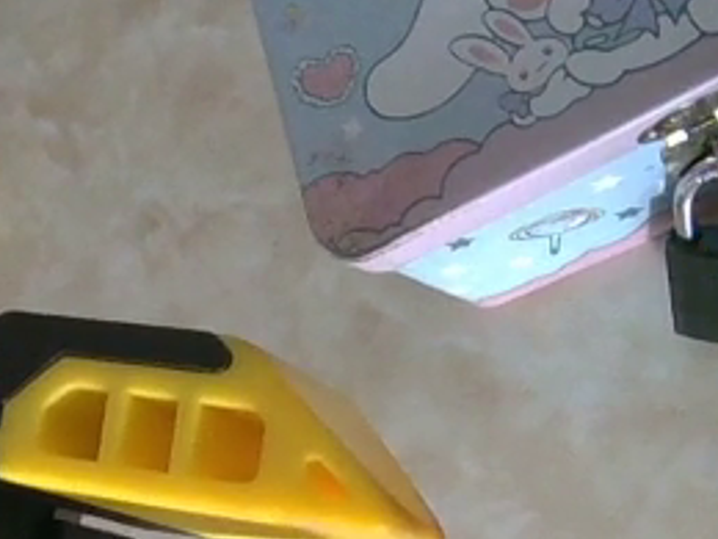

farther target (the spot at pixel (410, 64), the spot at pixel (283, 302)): The spot at pixel (283, 302).
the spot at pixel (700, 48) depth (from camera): 23.5 cm.
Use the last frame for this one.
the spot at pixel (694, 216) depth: 27.3 cm.
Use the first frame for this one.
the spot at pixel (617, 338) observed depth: 30.8 cm.
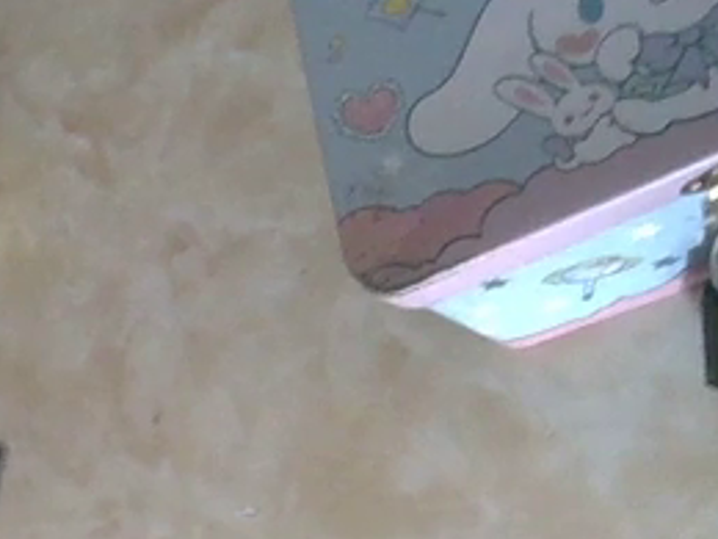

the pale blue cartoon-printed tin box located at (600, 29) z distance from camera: 25.7 cm.
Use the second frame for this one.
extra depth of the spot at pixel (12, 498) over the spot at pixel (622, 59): 17.4 cm.
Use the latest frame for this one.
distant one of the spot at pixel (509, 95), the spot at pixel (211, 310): The spot at pixel (211, 310).
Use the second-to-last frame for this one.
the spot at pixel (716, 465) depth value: 28.7 cm.
